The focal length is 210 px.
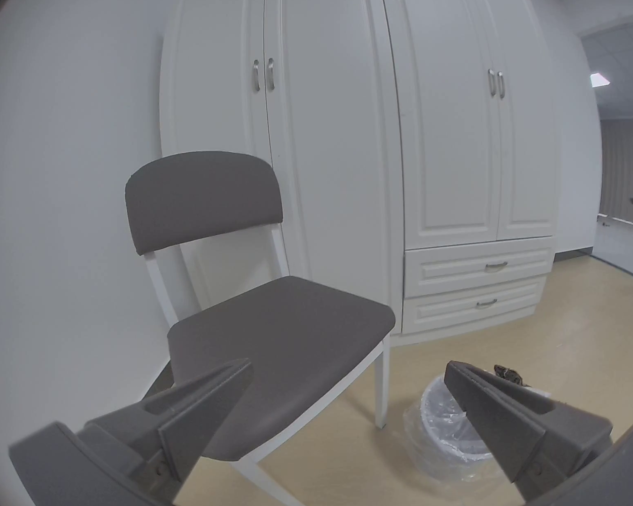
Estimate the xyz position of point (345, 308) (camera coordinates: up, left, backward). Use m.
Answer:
(-0.110, -0.058, -0.415)

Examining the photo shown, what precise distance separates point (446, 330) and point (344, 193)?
2.389 feet

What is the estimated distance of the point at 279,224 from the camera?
637 mm

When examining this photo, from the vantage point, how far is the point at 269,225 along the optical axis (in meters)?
0.62

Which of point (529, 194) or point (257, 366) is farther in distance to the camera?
point (529, 194)

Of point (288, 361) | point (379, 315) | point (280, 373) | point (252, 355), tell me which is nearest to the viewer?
point (280, 373)

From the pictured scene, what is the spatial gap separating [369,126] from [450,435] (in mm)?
844

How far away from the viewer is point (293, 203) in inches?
26.07

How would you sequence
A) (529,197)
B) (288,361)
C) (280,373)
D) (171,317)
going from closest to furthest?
(280,373) → (288,361) → (171,317) → (529,197)

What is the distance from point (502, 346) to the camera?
0.65 meters

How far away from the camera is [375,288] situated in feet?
2.42

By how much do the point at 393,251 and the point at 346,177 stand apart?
0.951 ft

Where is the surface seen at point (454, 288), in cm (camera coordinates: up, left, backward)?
(-13.3, -52.6, -70.3)

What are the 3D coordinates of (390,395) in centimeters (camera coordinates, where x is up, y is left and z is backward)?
(-49.2, -24.2, -61.3)

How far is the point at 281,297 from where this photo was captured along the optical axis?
497mm

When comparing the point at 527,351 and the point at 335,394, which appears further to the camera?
the point at 527,351

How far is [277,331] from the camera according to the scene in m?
0.37

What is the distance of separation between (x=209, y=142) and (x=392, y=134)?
0.58m

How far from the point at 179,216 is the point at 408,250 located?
0.67 metres

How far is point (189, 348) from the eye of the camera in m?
0.35

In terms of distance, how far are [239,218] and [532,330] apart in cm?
130.6

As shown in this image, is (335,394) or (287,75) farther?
(287,75)

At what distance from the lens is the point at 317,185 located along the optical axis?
2.105 ft
